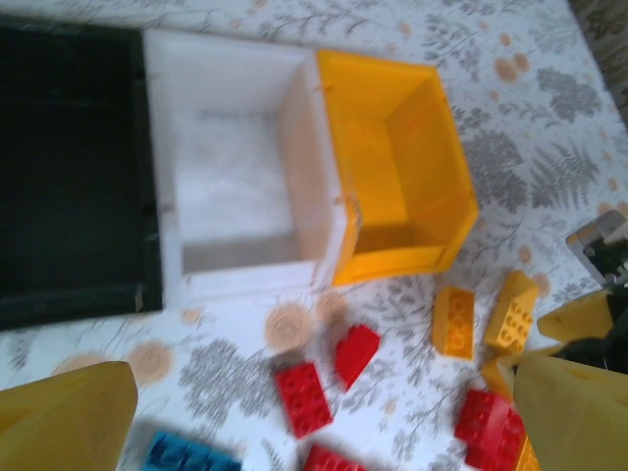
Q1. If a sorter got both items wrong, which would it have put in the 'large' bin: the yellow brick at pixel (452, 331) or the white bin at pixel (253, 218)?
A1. the yellow brick

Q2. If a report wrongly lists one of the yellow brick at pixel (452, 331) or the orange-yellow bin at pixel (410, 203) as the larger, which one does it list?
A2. the yellow brick

